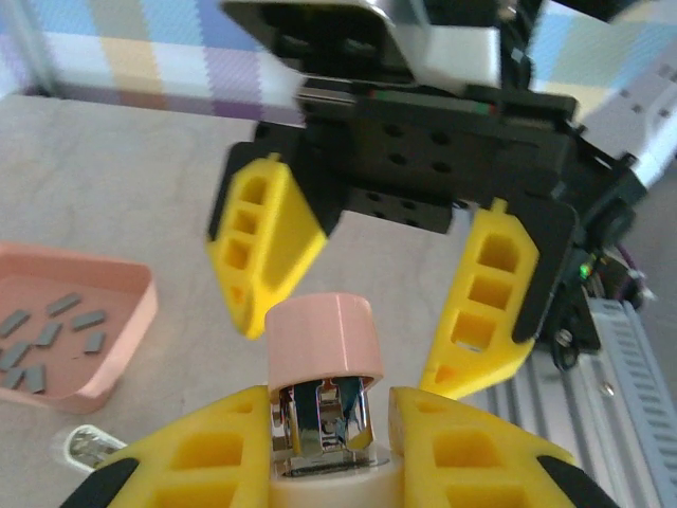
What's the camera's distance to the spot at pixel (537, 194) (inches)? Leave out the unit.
4.5
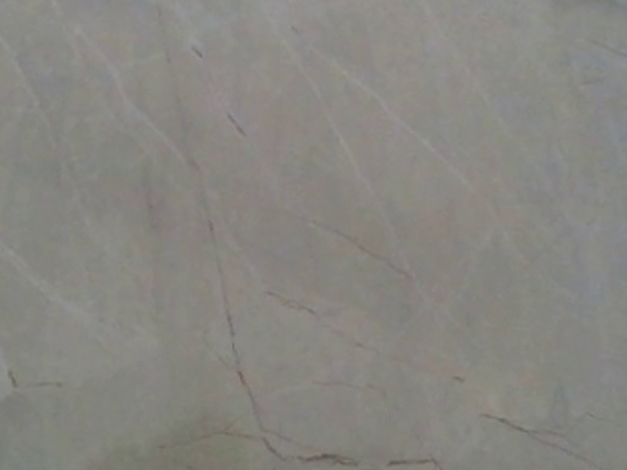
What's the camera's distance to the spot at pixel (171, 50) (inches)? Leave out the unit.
5.7
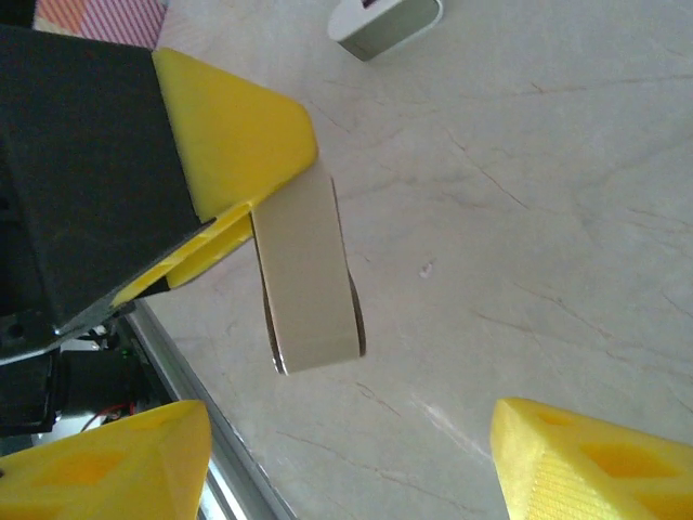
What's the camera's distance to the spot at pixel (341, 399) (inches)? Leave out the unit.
9.2
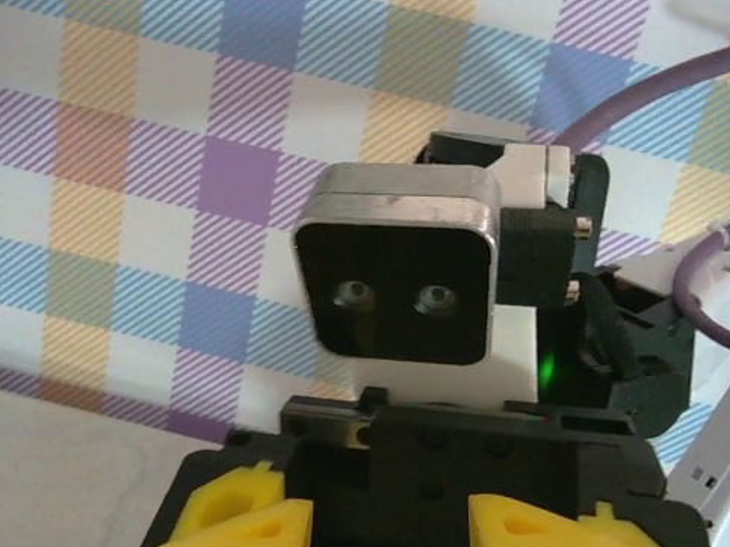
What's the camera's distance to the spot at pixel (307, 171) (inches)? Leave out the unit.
27.2
